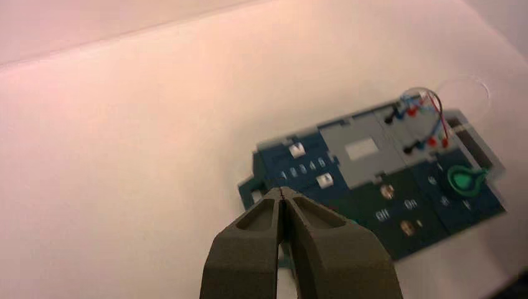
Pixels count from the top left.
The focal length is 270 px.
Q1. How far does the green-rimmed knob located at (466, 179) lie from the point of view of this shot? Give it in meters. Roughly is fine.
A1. It's 0.38 meters away.

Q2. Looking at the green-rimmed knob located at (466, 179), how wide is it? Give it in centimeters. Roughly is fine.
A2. The green-rimmed knob located at (466, 179): about 5 centimeters.

